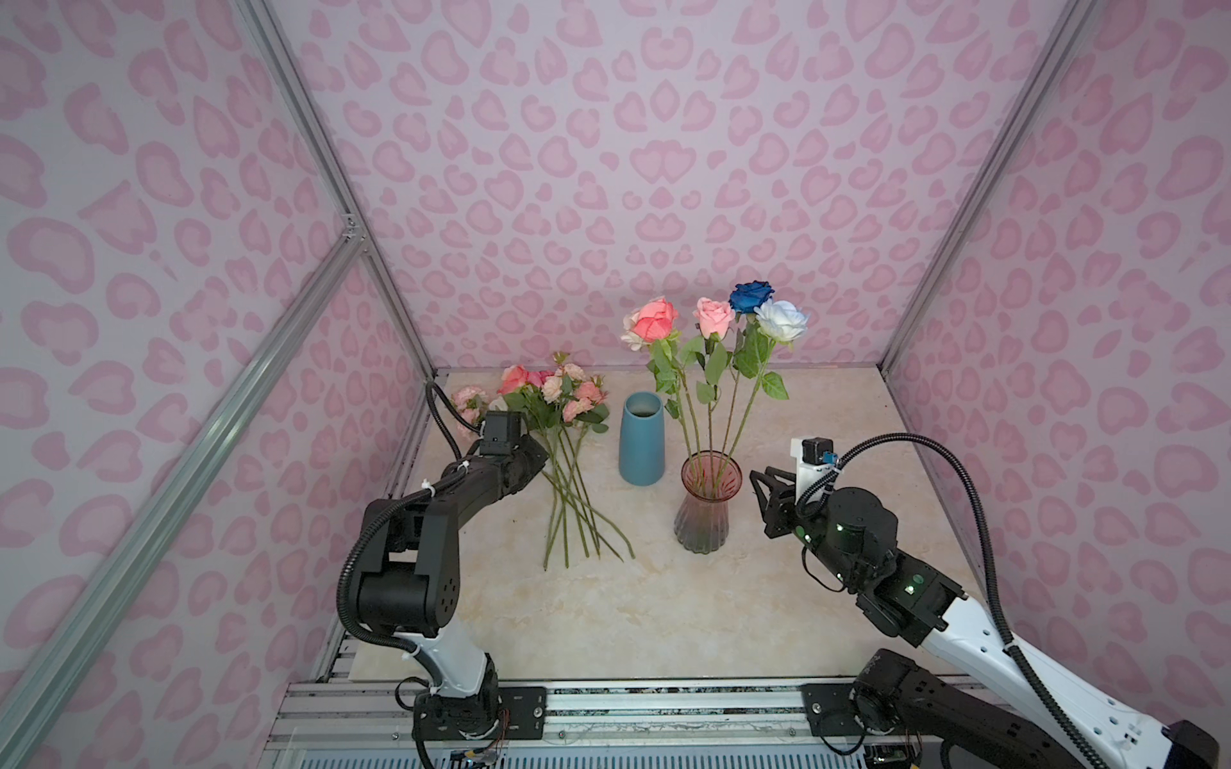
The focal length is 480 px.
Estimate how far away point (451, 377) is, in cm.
123.8
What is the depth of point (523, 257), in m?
1.032
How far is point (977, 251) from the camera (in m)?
0.941
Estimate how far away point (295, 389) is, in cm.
81.2
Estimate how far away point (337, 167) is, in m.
0.857
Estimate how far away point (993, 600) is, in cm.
50.5
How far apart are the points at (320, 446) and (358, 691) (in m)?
0.422
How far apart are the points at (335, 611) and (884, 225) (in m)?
1.315
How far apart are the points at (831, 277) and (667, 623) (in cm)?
80.5
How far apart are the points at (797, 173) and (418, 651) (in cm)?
96.8
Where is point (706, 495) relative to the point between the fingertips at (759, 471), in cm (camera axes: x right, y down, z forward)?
-7.9, 3.9, 1.4
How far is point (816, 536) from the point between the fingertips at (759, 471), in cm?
14.6
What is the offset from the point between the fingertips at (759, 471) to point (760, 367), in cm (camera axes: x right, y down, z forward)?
-0.4, -15.9, -1.9
